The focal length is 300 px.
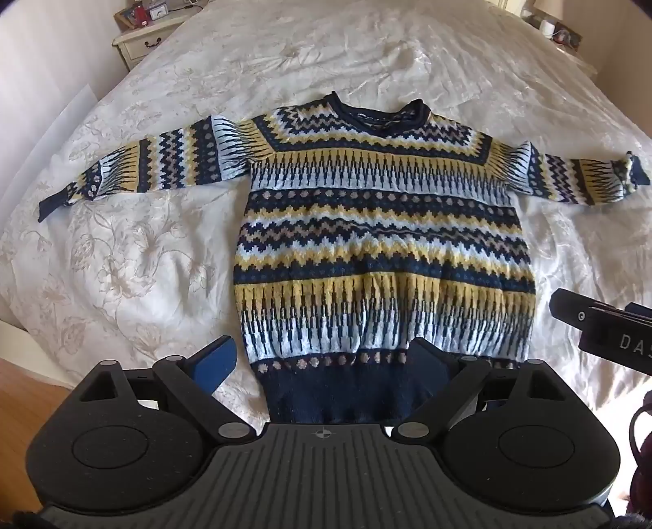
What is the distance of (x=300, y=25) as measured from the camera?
2.280 feet

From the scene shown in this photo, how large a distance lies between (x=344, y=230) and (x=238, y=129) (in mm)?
273

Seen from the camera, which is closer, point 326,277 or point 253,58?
point 326,277

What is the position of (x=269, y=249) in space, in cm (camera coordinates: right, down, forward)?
(-6.2, -2.6, 35.2)

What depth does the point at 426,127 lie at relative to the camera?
0.463m

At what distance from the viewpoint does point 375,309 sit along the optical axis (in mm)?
324

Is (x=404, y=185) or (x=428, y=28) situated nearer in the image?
(x=404, y=185)

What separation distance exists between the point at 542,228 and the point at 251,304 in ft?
1.415

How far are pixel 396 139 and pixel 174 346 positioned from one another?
0.442 meters

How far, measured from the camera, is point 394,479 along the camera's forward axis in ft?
0.152

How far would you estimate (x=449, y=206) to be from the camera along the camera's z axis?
38.6cm

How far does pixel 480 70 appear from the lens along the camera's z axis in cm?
59.6

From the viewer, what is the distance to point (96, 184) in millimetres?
390

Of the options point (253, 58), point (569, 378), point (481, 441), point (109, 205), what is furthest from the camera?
point (253, 58)

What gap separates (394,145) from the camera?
44.3 centimetres

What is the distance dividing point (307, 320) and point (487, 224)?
0.272m

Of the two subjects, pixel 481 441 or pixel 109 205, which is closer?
pixel 481 441

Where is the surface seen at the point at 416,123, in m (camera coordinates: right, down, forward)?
(0.162, -0.257, 0.463)

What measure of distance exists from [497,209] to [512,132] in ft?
0.758

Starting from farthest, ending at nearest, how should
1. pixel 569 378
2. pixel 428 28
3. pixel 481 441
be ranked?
pixel 428 28
pixel 569 378
pixel 481 441

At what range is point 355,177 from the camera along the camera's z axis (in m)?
0.412

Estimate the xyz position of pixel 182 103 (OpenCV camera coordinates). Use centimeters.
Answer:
(-28.6, -34.3, 50.1)

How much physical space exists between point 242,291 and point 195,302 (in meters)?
0.064
